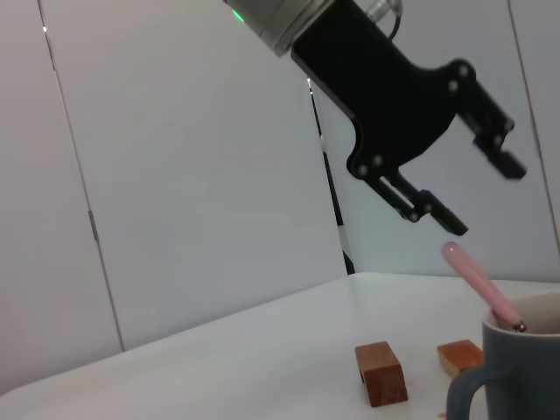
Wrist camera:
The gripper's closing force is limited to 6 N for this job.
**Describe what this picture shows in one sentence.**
A black robot gripper hangs over a white table holding a grey mug with a pink-handled utensil in it and reddish-brown blocks nearby, with white panels behind.

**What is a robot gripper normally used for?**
It is used to grasp, hold and move objects.

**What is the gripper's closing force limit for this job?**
6 N

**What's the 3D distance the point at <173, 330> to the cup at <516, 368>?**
Around 655 millimetres.

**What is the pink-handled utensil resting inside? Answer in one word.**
Mug

